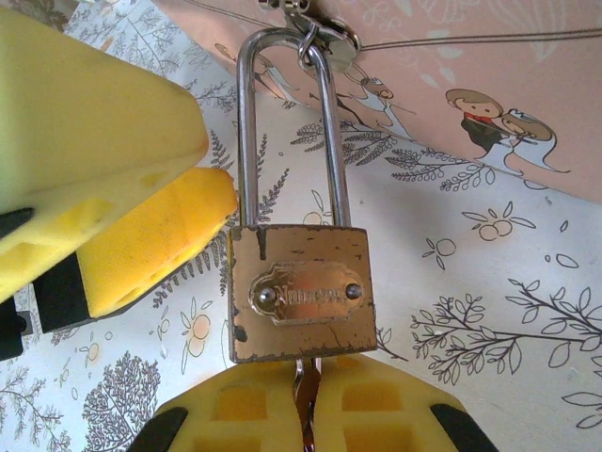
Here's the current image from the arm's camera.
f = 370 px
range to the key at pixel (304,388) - 7.4 centimeters
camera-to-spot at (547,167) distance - 9.5 centimeters
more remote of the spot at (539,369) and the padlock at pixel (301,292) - the spot at (539,369)
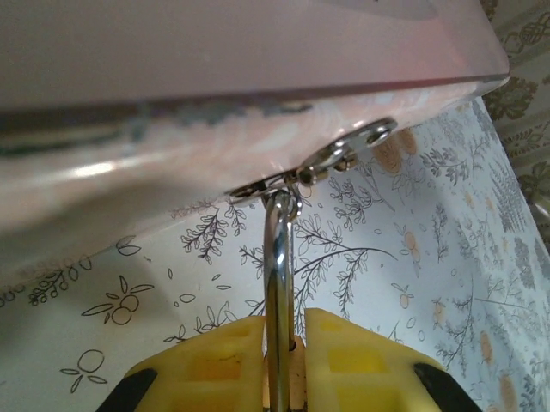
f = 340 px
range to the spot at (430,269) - 22.1 centimeters
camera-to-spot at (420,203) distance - 24.0 centimeters
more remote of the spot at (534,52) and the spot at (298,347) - the spot at (534,52)
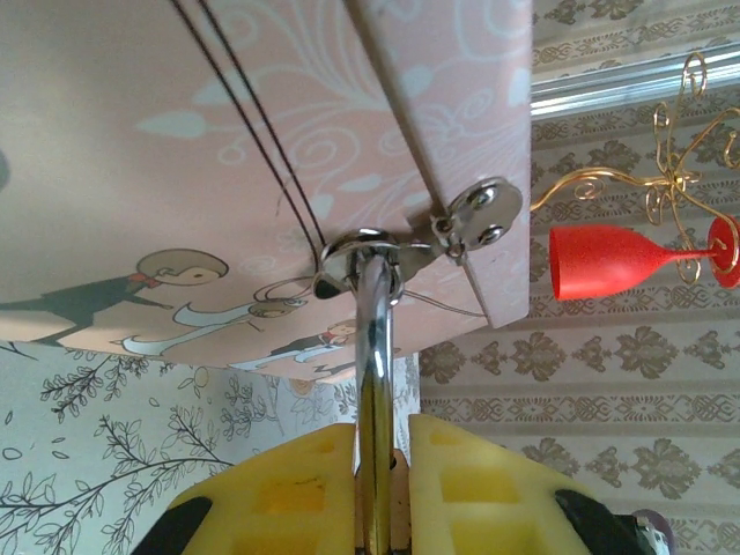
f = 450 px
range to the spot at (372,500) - 7.1 centimeters
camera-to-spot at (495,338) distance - 64.3 centimeters
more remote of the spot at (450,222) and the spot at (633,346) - the spot at (633,346)
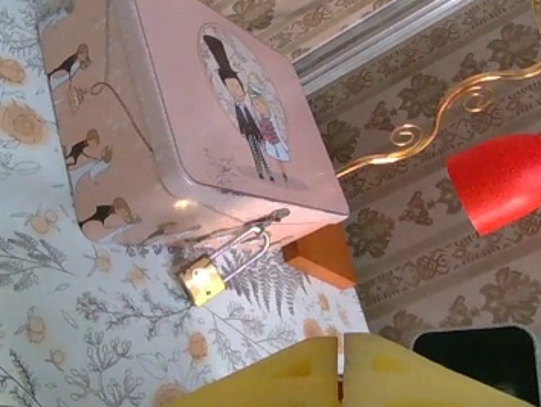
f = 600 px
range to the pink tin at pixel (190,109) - 38.4 centimeters
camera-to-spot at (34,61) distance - 41.3 centimeters
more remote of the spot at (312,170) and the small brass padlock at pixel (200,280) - the spot at (312,170)
